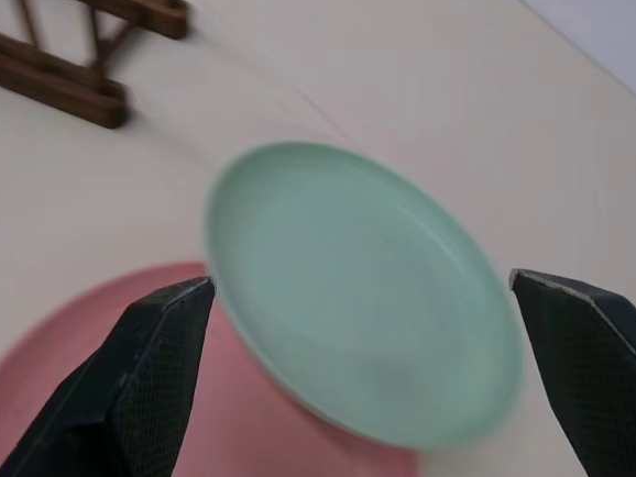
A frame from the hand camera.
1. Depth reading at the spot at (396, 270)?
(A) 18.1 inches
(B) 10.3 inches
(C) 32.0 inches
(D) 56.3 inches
(B)
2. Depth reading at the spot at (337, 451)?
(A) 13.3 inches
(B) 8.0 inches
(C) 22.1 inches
(B)
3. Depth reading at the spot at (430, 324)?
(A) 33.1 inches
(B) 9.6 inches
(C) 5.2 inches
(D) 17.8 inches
(B)
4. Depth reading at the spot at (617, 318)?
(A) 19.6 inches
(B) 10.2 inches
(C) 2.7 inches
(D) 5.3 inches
(C)
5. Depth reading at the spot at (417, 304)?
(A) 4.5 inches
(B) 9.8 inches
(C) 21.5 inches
(B)
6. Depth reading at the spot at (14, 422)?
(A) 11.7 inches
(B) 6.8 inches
(B)
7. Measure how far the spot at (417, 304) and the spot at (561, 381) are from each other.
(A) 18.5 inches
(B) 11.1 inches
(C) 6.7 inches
(C)
